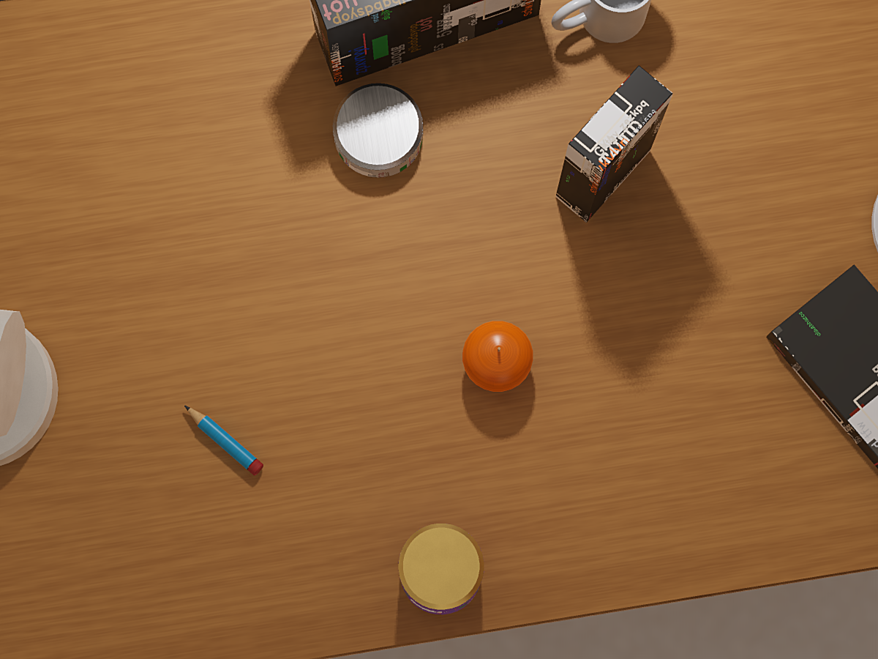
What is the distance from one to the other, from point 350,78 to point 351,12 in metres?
0.150

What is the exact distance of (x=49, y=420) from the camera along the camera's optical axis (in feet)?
5.790

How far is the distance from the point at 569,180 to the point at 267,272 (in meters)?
0.300

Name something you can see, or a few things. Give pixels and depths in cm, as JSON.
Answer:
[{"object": "mug", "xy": [604, 17], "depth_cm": 178.7}, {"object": "box", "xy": [612, 143], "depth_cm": 164.2}]

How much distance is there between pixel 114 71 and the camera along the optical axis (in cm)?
184.0

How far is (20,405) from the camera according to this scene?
1.743 metres

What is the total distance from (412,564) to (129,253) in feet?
1.372

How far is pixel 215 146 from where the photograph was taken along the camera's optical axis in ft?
5.991

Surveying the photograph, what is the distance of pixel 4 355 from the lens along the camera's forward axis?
1.606m

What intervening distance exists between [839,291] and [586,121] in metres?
0.289

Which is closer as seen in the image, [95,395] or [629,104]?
[629,104]

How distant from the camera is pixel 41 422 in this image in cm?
174.4

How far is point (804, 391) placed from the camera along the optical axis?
1.783m

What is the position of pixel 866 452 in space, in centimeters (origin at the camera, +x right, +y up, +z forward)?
(39.5, -11.4, 176.5)

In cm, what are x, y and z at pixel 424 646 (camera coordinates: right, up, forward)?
(-1.9, -43.2, 260.7)

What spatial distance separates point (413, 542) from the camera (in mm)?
1646

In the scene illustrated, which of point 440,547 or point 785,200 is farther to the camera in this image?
point 785,200
